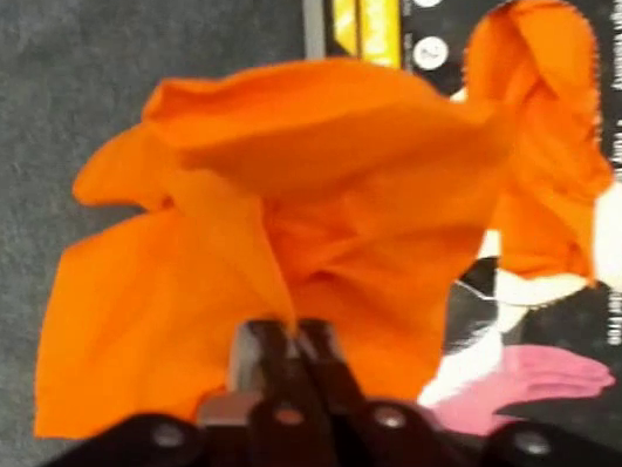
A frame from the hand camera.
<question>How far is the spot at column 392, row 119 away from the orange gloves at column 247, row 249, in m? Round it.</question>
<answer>0.04 m.</answer>
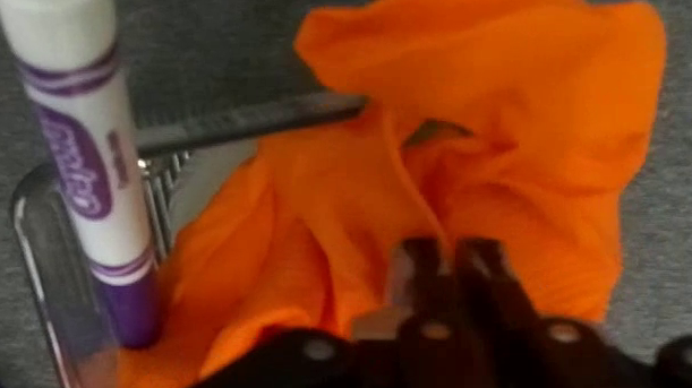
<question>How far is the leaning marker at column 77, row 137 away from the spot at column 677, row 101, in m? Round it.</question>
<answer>0.22 m.</answer>
